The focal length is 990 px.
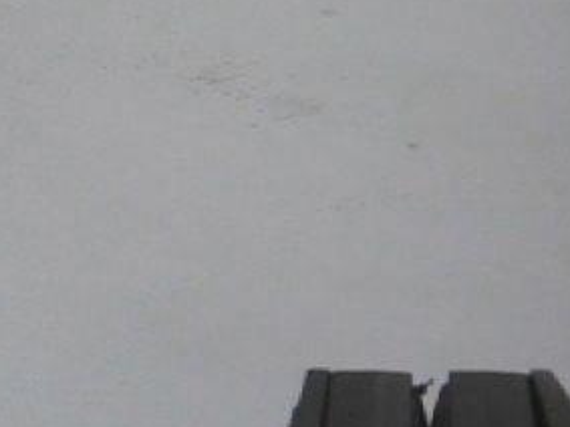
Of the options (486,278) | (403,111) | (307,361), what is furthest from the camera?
(403,111)

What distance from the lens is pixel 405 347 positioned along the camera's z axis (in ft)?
4.809

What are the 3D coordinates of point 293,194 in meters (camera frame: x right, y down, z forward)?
(0.015, -0.035, 1.834)

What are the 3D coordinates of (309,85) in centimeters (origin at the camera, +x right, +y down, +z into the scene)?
(5.3, -28.6, 222.2)

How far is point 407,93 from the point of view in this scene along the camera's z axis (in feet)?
7.168

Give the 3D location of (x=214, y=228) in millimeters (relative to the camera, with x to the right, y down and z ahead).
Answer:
(-119, 25, 1748)

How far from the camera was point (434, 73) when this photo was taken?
7.459 ft

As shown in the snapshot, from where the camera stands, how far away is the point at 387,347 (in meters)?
1.468

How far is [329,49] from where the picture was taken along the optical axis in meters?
2.391

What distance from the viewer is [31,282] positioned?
1.641 meters

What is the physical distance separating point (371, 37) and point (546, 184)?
779mm

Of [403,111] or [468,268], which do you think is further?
[403,111]

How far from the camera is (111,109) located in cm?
214.6

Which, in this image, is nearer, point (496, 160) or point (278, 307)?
point (278, 307)

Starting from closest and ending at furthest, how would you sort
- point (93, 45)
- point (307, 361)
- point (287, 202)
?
1. point (307, 361)
2. point (287, 202)
3. point (93, 45)

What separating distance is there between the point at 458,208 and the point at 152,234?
1.761ft

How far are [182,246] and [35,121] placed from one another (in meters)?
0.569

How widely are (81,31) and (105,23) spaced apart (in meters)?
0.067

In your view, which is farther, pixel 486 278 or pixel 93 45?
pixel 93 45

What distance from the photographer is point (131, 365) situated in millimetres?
1461

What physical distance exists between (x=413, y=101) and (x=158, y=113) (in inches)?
21.27

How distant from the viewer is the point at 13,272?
1.664 m

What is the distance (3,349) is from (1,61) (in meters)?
1.038
